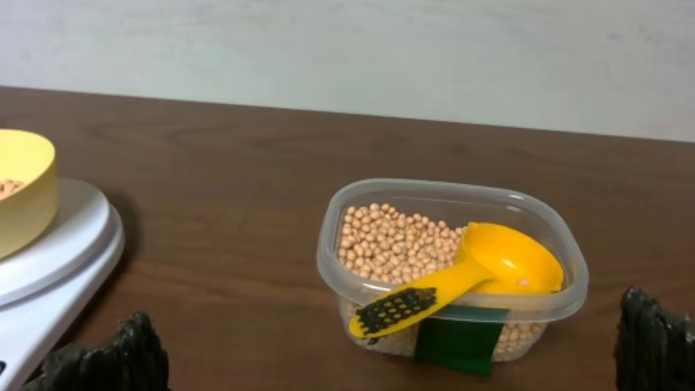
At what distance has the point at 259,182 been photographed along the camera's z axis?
1.518ft

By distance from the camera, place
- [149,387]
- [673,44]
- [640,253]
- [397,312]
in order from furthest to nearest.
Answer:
[673,44]
[640,253]
[397,312]
[149,387]

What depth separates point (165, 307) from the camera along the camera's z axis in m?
0.32

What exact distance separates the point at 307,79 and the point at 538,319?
0.45 m

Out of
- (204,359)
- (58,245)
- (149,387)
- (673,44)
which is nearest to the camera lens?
(149,387)

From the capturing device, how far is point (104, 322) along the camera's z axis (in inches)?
12.11

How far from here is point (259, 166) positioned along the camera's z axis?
0.49 metres

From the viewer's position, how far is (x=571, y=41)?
54.8 centimetres

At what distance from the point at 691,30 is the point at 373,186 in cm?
49.5

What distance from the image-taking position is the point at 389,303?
8.56 inches

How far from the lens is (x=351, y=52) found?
576 millimetres

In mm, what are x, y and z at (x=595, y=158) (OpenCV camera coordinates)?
(310, -46, 547)

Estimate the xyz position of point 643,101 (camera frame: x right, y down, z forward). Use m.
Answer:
(0.396, -0.125, 0.580)

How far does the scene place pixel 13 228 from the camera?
0.28m

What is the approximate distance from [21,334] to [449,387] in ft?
0.82

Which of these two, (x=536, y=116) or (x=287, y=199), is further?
(x=536, y=116)

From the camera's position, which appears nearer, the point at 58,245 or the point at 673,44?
the point at 58,245

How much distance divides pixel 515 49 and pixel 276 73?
1.007ft

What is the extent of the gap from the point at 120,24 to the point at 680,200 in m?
0.69

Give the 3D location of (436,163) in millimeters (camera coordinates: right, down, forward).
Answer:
(102, -36, 515)

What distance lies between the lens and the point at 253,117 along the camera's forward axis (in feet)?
1.94

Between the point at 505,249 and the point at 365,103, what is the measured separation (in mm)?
363

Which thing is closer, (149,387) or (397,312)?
(149,387)
